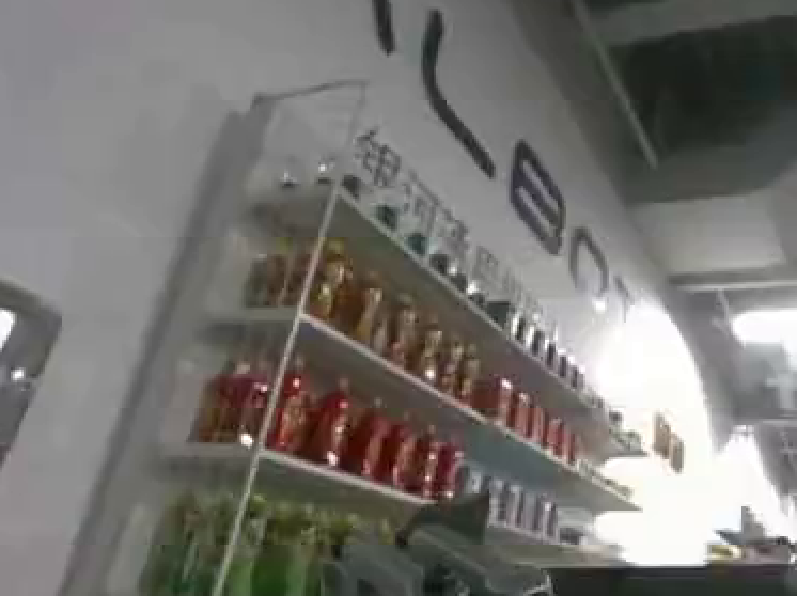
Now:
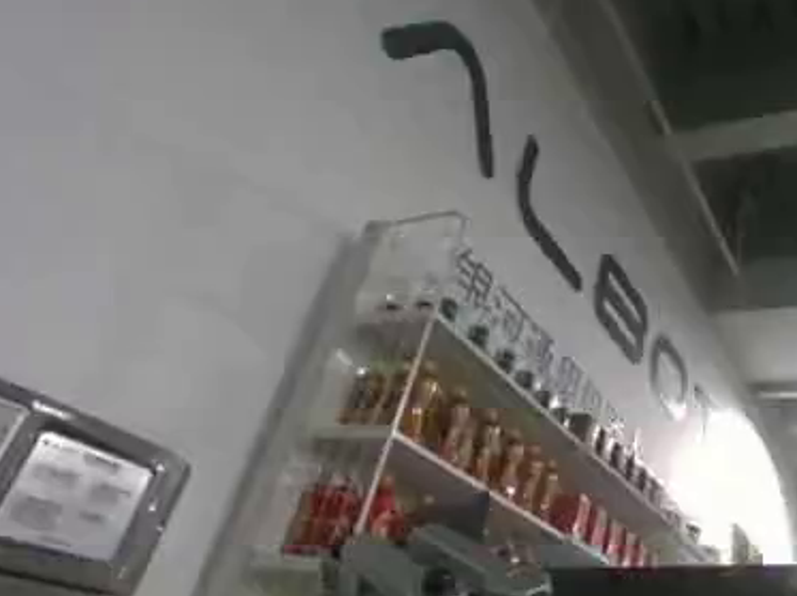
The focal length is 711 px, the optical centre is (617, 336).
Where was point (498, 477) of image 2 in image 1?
[416, 362]
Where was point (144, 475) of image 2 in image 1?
[3, 320]
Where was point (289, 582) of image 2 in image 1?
[200, 469]
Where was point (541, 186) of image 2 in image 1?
[447, 66]
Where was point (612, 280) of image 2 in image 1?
[527, 169]
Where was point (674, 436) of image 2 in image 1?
[595, 327]
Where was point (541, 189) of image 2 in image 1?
[447, 69]
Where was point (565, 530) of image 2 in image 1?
[487, 415]
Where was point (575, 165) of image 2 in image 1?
[483, 43]
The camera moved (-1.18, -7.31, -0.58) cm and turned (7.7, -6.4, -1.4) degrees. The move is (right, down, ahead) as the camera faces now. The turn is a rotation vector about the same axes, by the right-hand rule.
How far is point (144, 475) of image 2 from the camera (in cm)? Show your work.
Same point in image 1: (3, 320)
Lens distortion: too large to triangulate
Depth ≈ 66.5 cm
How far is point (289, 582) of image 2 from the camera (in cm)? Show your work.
Same point in image 1: (200, 469)
Lens distortion: small
Corrected for the turn = (200, 469) rotated by (-7.7, 6.4, 1.4) degrees = (285, 551)
Parallax in y = 551 − 582 = -31 px
Pixels from centre = 551 − 336 = 215 px
Depth = (focal length × move down − pixels from centre × move ahead) / parallax = (711 × (-7.31) − 215 × (-0.58)) / (-31) = (-5197.41 − (-124.7)) / (-31) = -5072.71 / (-31) = 163.6 cm
